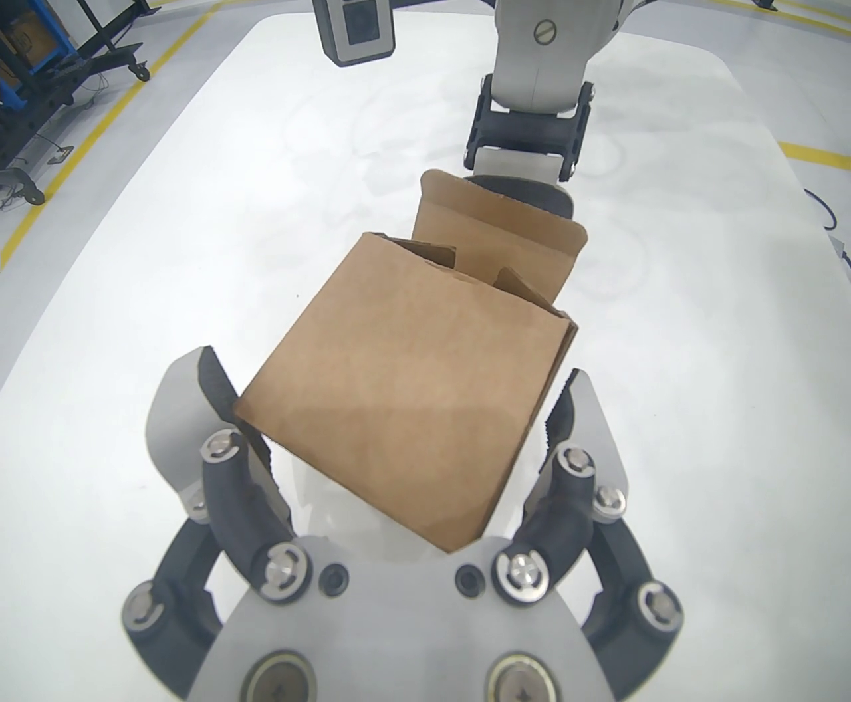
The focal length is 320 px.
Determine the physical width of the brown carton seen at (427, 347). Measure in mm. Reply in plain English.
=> In reality, the brown carton seen at (427, 347) is 80 millimetres wide.
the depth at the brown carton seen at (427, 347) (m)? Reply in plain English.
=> Along the camera's viewing axis, the brown carton seen at (427, 347) is 0.100 metres out.
